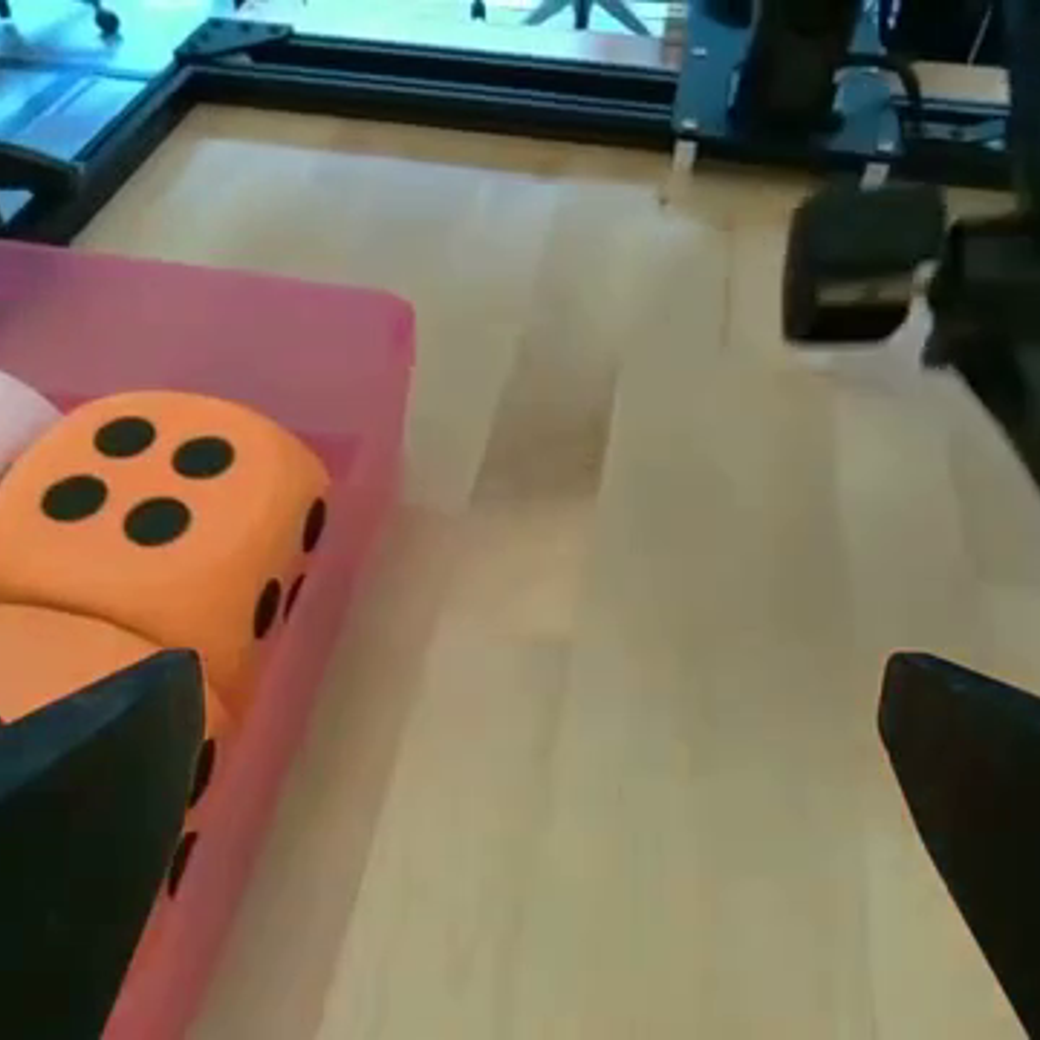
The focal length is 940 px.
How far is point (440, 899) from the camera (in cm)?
26.3
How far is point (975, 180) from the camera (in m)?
0.58
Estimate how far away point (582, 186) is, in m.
0.55
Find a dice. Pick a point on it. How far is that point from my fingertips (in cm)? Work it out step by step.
Where the fingertips would meet: pixel (533, 692), depth ≈ 11.0 cm
Dice: pixel (154, 521), depth ≈ 24.7 cm
Ahead = object depth − fingertip depth = 24.7 − 11.0 = 13.7 cm
Right of the fingertips ≈ -8.7 cm
Down from the fingertips ≈ -2.1 cm
Total distance = √(ahead² + right² + down²) = √(13.7² + (-8.7)² + (-2.1)²) = 16.4 cm
